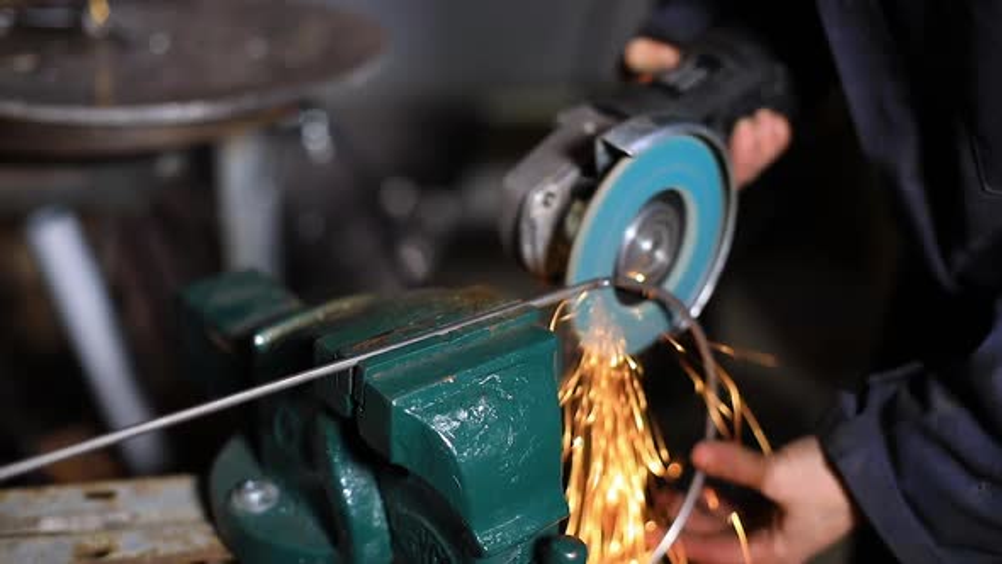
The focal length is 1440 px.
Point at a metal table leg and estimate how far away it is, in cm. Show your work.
Position in the image: (94, 330)
Endpoints: (43, 211), (151, 469)
Apparent size = √((151 − 43)² + (469 − 211)²) = 280 px
Actual size ≈ 24.2 cm
Distance from the camera = focal length × actual size / apparent size = 1440 × 24.2 / 280 = 124.5 cm
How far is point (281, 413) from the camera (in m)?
0.685
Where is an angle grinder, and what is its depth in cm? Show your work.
Position in the image: (644, 182)
Endpoints: (562, 281), (756, 43)
Apparent size = √((756 − 562)² + (281 − 43)²) = 307 px
Actual size ≈ 16.1 cm
Distance from the camera = focal length × actual size / apparent size = 1440 × 16.1 / 307 = 75.5 cm
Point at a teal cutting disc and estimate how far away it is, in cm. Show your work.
Position in the image: (656, 231)
Endpoints: (585, 333), (703, 129)
Apparent size = √((703 − 585)² + (333 − 129)²) = 236 px
Actual size ≈ 12.4 cm
Distance from the camera = focal length × actual size / apparent size = 1440 × 12.4 / 236 = 75.7 cm
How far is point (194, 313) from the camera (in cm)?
76.1
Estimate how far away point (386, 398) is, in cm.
59.9
